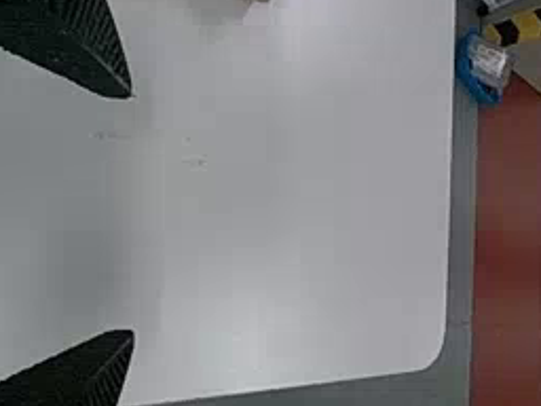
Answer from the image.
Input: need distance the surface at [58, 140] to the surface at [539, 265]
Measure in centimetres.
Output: approx 277.4 cm
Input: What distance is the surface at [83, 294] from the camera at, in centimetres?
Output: Around 23.4 cm.
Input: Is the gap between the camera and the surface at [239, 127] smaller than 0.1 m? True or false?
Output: False
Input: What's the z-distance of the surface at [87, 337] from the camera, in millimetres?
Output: Estimated at 234 mm.
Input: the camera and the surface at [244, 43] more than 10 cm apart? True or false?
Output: True
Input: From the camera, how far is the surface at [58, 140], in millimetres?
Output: Around 233 mm.
